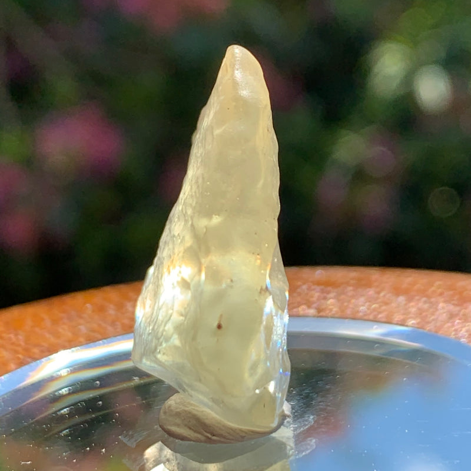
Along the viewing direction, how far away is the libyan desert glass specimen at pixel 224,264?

Roughly 81 mm

